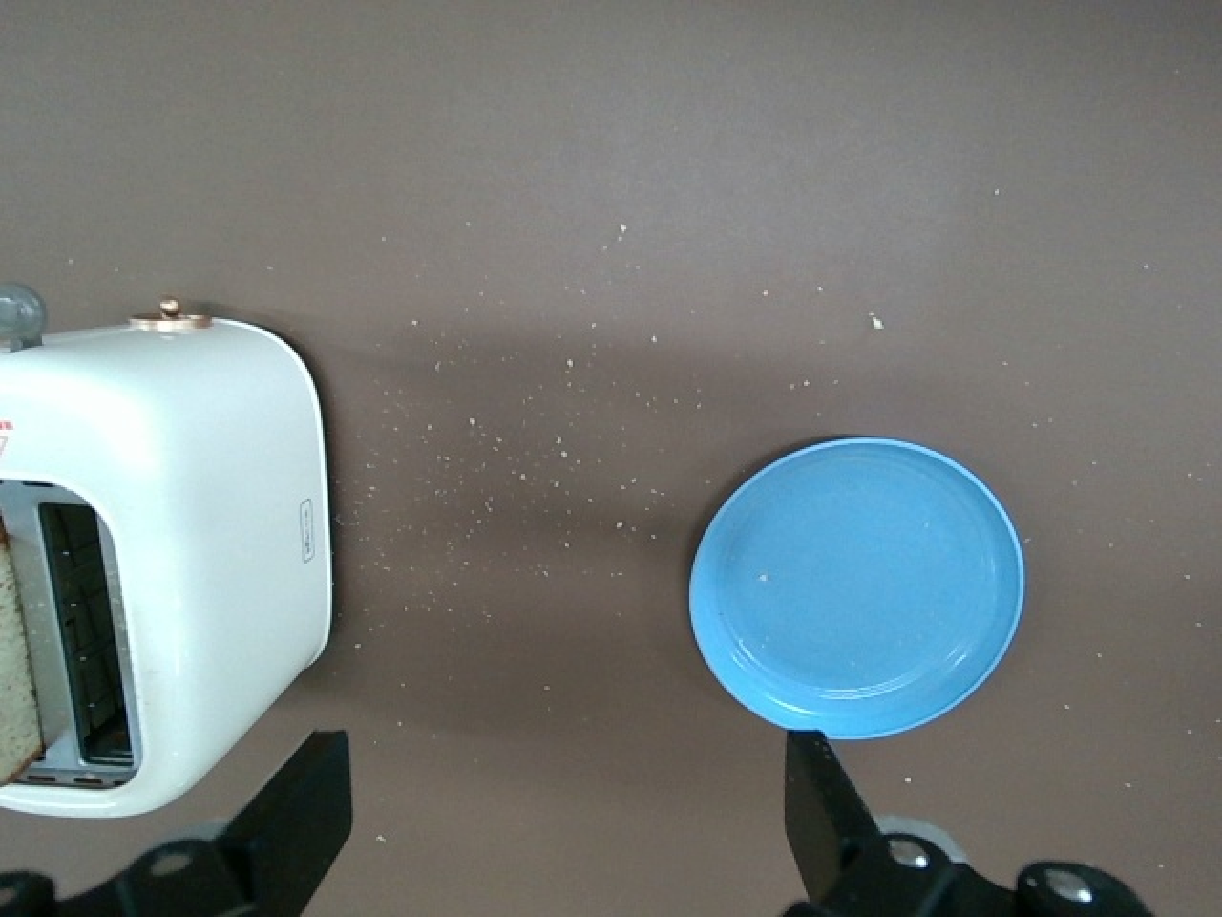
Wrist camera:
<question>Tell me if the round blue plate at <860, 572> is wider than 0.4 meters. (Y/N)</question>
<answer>N.</answer>
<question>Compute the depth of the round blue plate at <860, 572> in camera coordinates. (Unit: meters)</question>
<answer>0.458 meters.</answer>
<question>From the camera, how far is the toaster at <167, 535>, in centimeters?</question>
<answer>31.1 centimeters.</answer>
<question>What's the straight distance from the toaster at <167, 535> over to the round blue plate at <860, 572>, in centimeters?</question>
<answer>37.3 centimeters.</answer>
